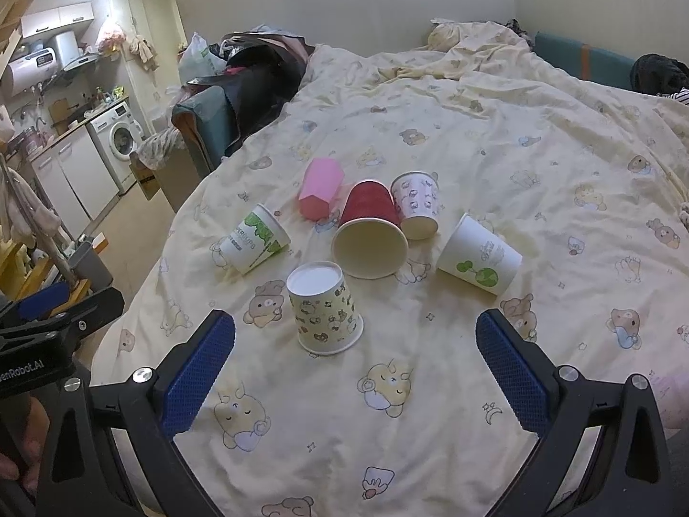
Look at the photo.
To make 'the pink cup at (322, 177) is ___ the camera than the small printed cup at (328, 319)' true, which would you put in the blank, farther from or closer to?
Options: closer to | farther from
farther from
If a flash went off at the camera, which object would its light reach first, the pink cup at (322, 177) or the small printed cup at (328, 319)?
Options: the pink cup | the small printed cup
the small printed cup
